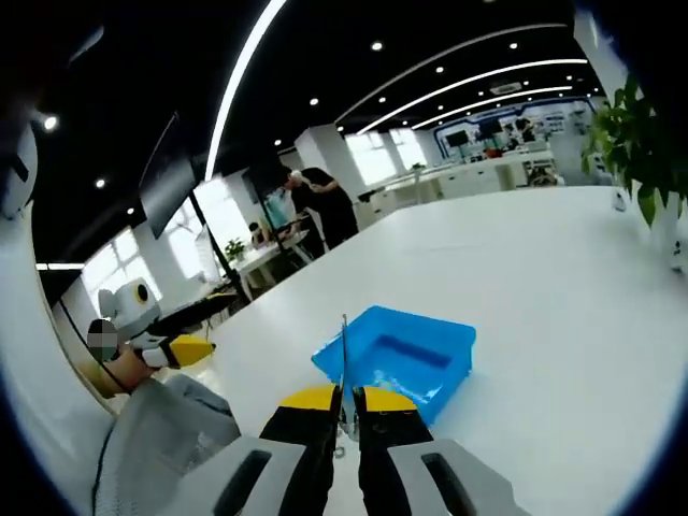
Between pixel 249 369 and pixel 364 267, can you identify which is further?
pixel 364 267

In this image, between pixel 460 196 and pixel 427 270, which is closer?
pixel 427 270

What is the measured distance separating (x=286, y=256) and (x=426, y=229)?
1.58m

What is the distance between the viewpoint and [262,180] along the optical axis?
5.818ft

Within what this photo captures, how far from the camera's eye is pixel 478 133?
373.6cm

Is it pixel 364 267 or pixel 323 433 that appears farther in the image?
pixel 364 267

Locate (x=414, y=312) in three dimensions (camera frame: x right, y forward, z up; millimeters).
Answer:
(113, 365, -61)

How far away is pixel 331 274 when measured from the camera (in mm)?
716

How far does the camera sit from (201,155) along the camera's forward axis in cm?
281.9

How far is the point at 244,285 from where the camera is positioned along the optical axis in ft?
6.69

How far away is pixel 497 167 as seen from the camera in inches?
75.34

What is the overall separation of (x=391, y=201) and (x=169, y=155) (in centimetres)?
293.6

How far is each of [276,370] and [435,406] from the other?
0.29 meters

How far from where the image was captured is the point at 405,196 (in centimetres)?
286.8

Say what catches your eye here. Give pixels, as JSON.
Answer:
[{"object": "tweezers", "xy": [344, 354]}]

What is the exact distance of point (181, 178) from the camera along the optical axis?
63.8 centimetres

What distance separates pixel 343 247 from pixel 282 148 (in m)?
4.55

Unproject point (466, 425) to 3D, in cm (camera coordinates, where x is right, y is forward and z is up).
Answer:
(11.4, 16.0, -14.3)
